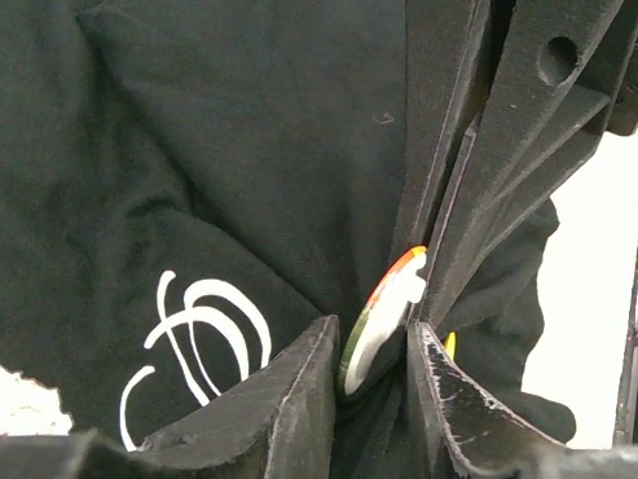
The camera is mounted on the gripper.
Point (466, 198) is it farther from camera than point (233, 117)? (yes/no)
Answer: No.
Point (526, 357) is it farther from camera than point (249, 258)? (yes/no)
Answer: Yes.
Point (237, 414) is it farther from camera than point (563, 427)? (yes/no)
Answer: No.
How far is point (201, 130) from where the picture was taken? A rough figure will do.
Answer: 9 inches.
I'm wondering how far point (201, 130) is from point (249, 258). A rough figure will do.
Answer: 2 inches.
